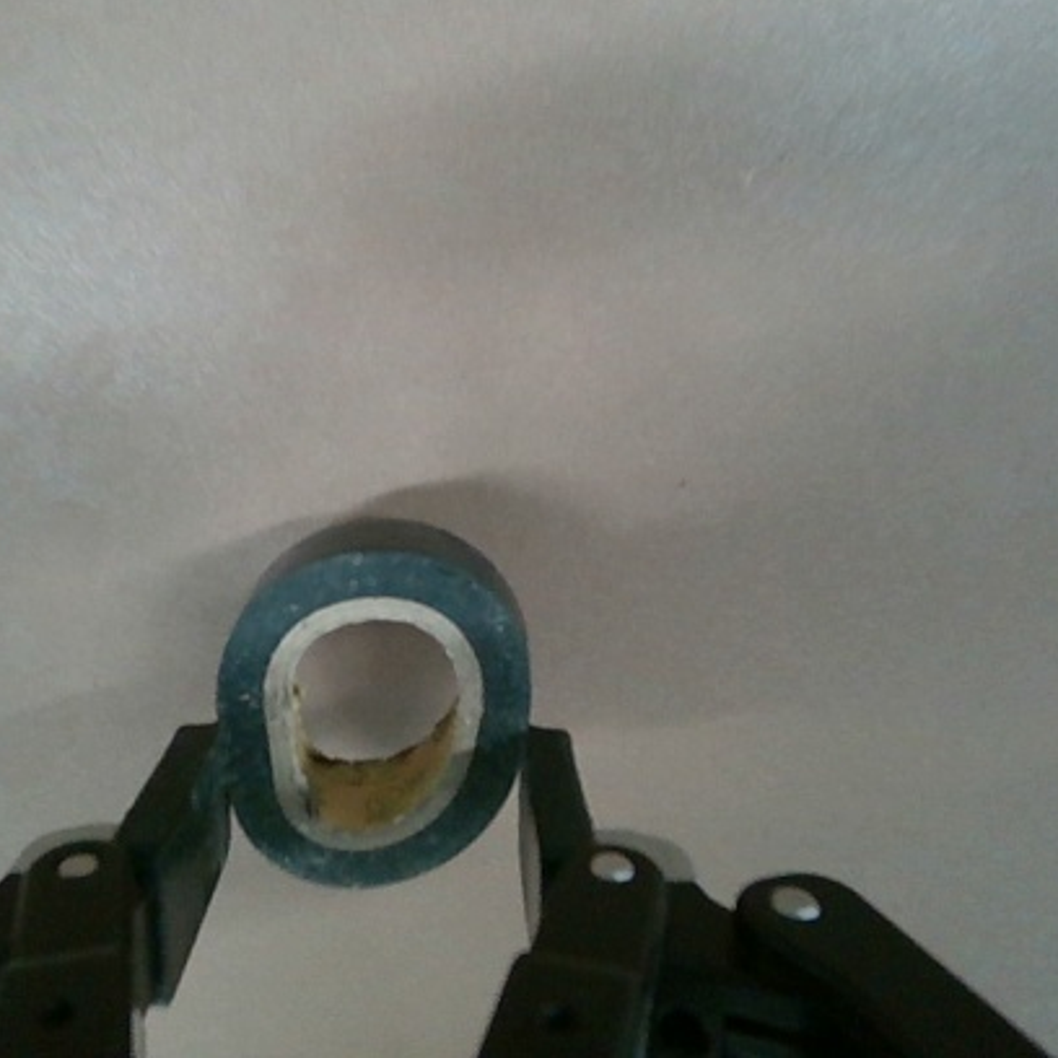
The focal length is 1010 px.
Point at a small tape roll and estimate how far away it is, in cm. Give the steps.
Position in the image: (340, 823)
Endpoints: (219, 704), (527, 704)
Span in pixels = 527 - 219 = 308 px
Physical span: about 4.7 cm
Depth = focal length * physical span / span in pixels = 1010 * 4.7 / 308 = 15.4 cm
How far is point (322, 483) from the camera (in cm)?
18.0
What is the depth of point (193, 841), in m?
0.14
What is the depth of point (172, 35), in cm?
16.4
